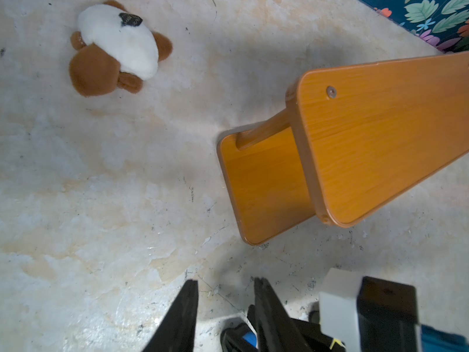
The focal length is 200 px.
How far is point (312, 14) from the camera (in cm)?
35.0
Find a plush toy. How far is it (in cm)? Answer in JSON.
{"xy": [118, 56], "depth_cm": 18.9}
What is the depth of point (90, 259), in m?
0.189
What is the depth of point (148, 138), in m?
0.221
